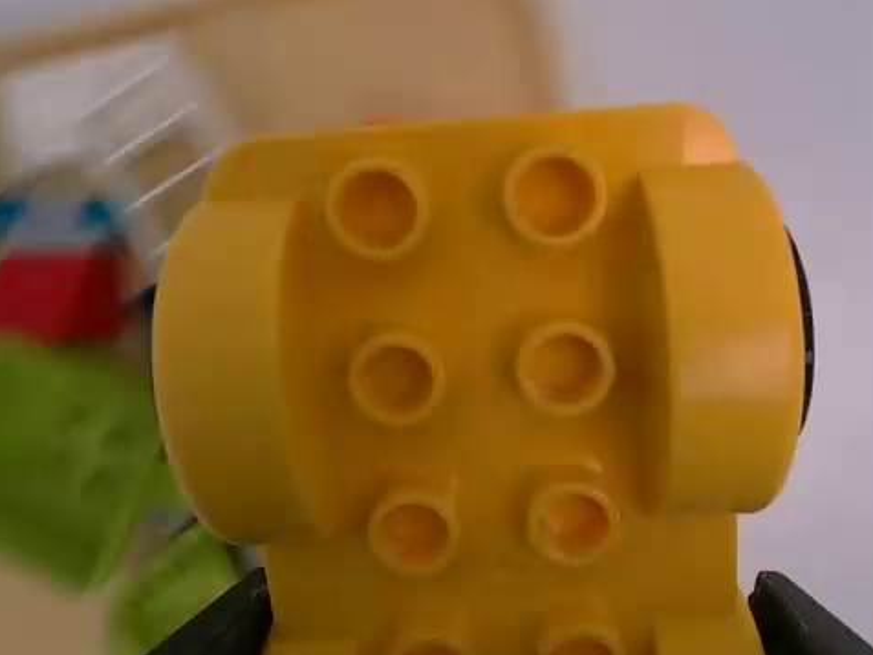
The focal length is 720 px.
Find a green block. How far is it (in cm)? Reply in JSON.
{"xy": [48, 467], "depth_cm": 23.5}
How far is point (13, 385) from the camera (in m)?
0.223
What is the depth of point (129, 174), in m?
0.244
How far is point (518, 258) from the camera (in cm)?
7.2
